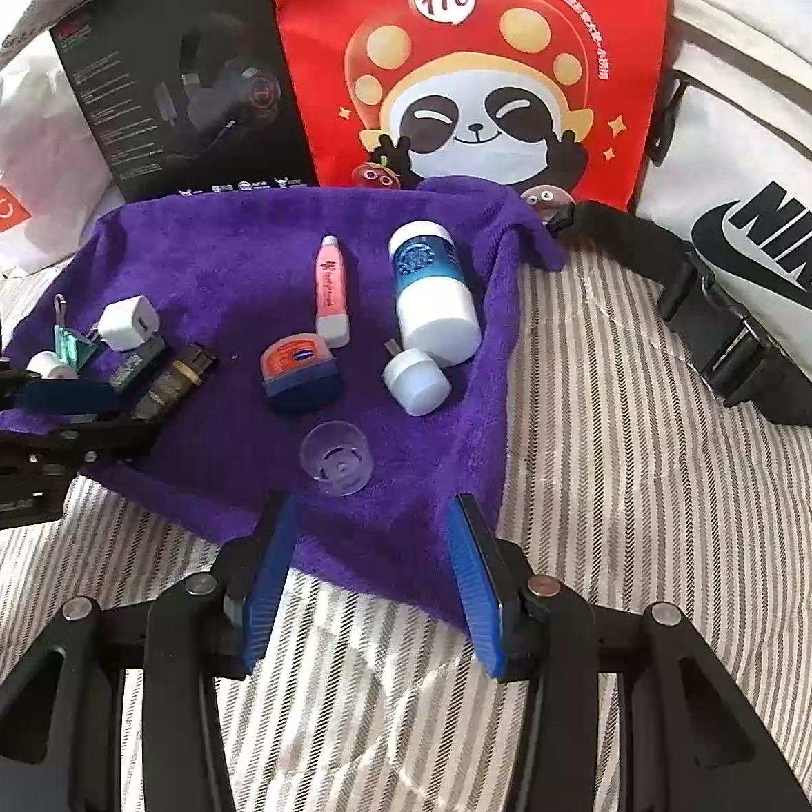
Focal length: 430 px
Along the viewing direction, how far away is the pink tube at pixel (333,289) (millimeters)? Its depth is about 226mm.
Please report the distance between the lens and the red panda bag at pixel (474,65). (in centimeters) 18.1cm or so.
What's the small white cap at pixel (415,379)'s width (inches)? Probably around 1.2in.
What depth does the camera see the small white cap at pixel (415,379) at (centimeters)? The small white cap at pixel (415,379) sits about 17.7cm away.
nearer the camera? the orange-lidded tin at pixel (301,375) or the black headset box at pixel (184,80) Closer: the orange-lidded tin
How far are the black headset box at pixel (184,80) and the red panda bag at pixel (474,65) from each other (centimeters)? Roughly 20.9cm in a straight line.
